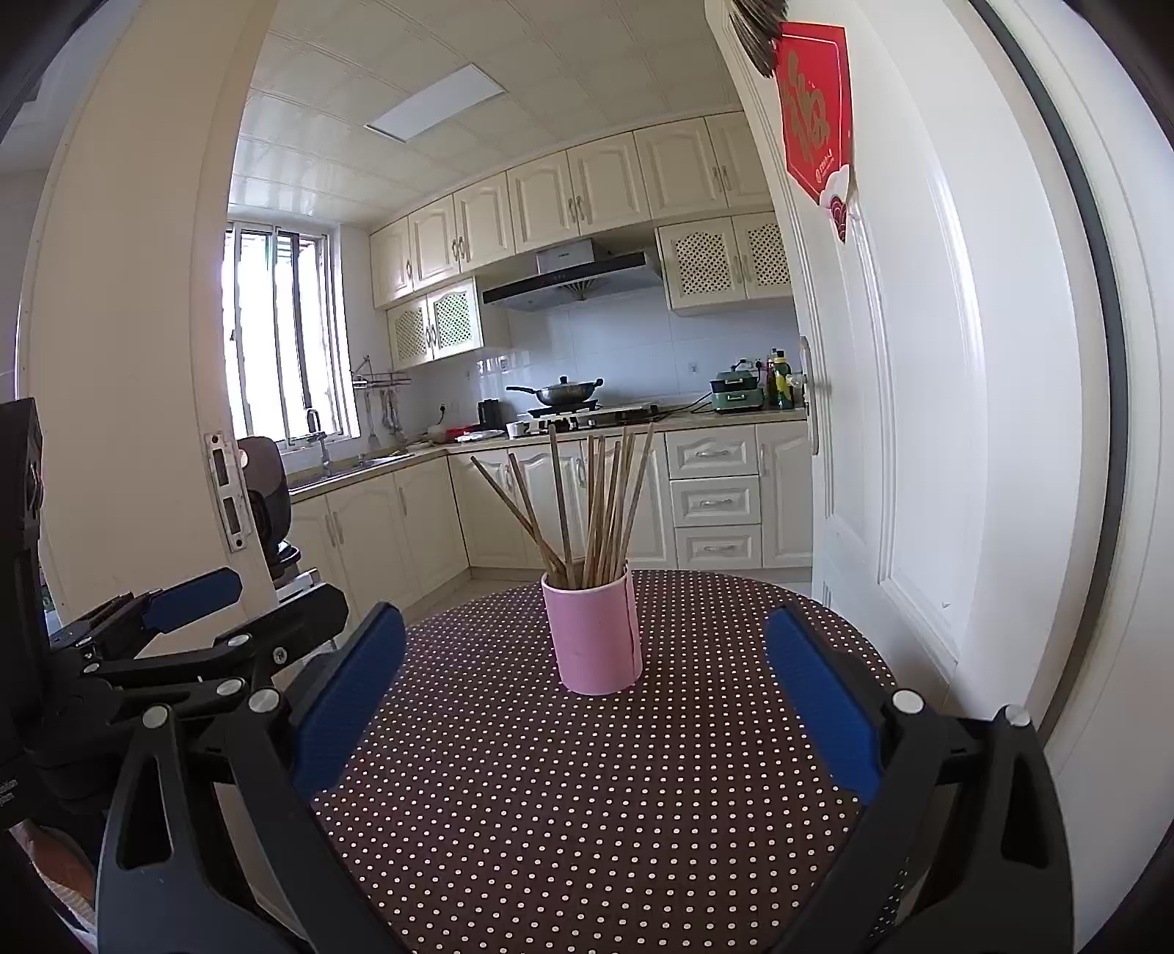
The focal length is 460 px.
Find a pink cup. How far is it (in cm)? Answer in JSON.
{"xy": [593, 624], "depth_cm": 33.7}
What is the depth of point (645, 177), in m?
1.725
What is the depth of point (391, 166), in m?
1.660
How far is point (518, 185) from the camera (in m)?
1.929
